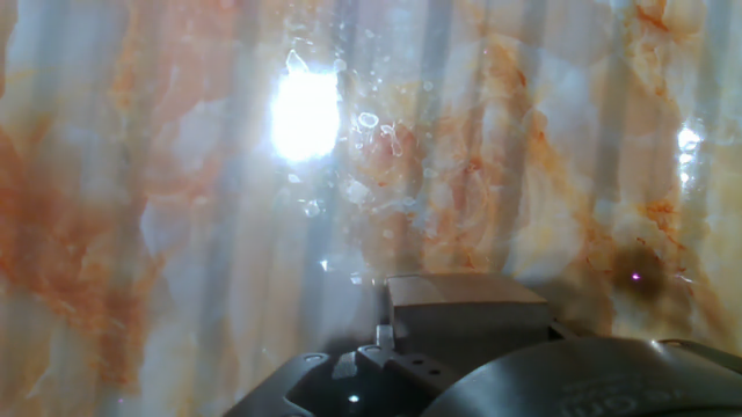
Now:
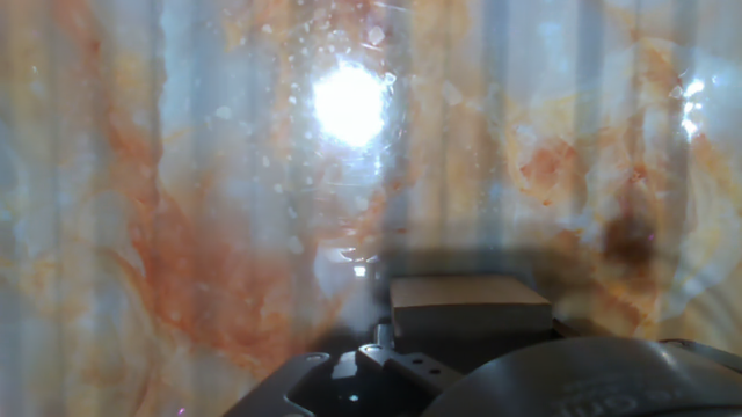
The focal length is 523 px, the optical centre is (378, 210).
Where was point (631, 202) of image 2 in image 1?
[464, 192]
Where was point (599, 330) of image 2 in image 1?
hidden
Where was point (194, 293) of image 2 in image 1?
[23, 235]
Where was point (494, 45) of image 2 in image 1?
[343, 25]
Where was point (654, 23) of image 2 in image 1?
[502, 20]
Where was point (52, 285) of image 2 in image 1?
out of view
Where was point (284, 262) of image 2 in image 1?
[115, 214]
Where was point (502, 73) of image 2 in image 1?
[349, 53]
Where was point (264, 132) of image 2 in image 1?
[109, 84]
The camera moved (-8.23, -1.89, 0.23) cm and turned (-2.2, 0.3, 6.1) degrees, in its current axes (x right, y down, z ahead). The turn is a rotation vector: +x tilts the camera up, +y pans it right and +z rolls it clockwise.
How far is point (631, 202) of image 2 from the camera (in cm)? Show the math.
In image 1: (464, 192)
Lens distortion: small
With the camera's turn undone = (464, 192) rotated by (2.2, -0.3, -6.1) degrees = (458, 163)
Shift in x = 458 - 631 = -173 px
Pixels from centre = 458 - 378 = 80 px
Depth = (focal length * move right - pixels from centre * move ahead) / shift = (523 * (-8.23) - 80 * 0.23) / (-173) = (-4304.29 - 18.4) / (-173) = -4322.69 / (-173) = 25.0 cm
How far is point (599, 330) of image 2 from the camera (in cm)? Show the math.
In image 1: hidden, so can't triangulate
Depth by eye ~ 25.7 cm
